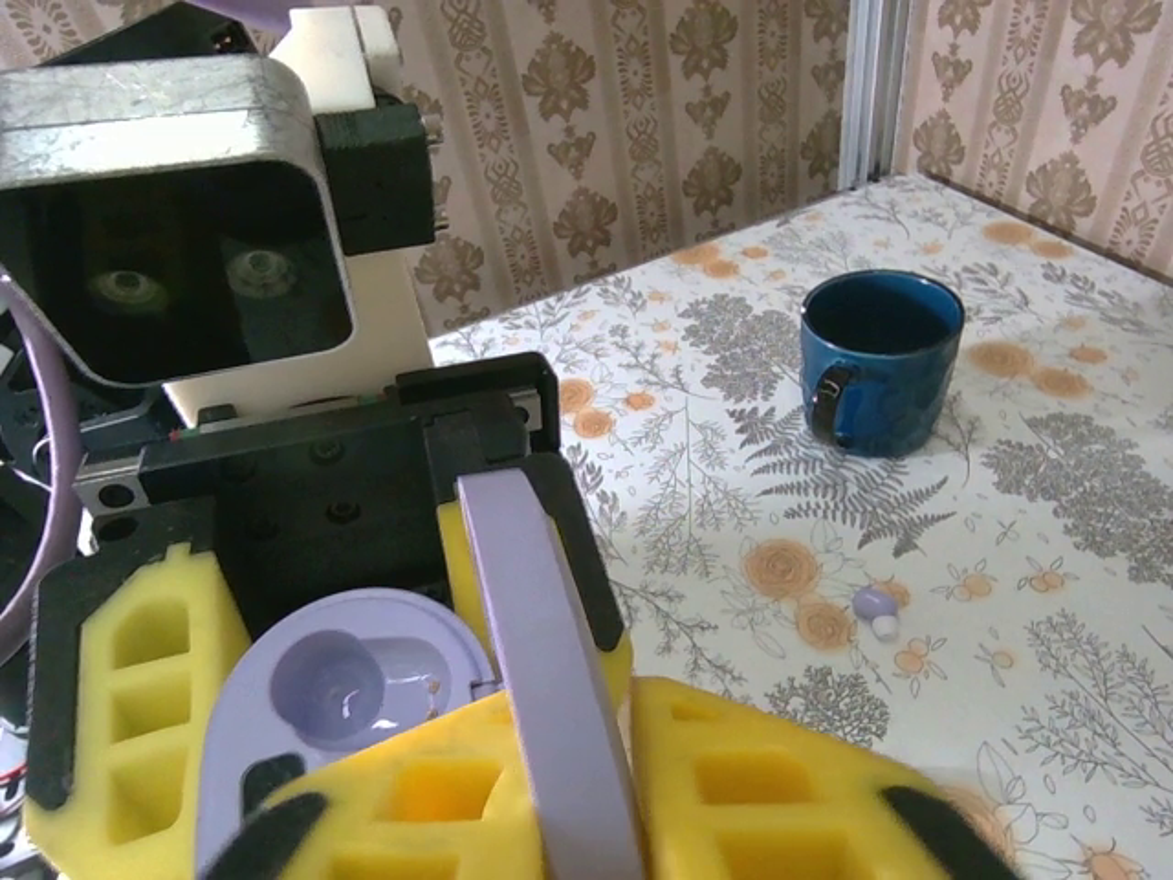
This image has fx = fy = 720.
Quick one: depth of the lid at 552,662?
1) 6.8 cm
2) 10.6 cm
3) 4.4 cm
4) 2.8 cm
1
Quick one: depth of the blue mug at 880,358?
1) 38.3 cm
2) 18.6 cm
1
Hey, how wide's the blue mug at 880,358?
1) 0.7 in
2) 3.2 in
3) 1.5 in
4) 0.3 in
2
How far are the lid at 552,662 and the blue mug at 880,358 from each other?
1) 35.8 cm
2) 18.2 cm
1
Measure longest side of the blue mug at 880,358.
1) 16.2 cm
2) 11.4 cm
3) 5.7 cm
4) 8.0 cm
2
